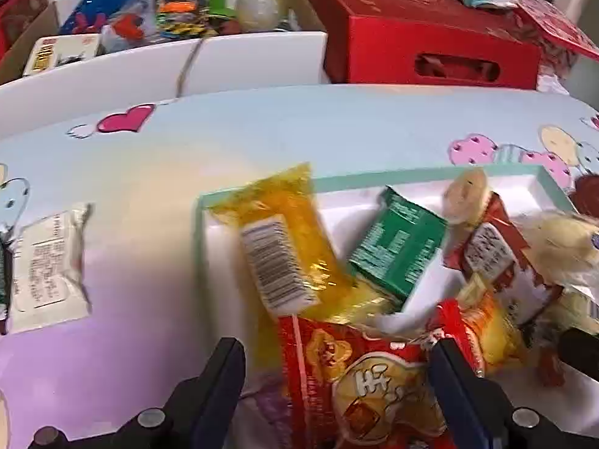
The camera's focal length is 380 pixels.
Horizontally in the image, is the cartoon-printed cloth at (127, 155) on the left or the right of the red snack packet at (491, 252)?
Left
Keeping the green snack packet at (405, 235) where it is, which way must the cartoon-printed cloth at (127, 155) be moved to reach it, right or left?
Right
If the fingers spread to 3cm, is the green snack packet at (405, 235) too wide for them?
Yep
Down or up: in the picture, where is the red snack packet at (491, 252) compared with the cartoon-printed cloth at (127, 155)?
Down
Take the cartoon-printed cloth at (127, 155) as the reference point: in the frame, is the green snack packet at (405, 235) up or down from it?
Down
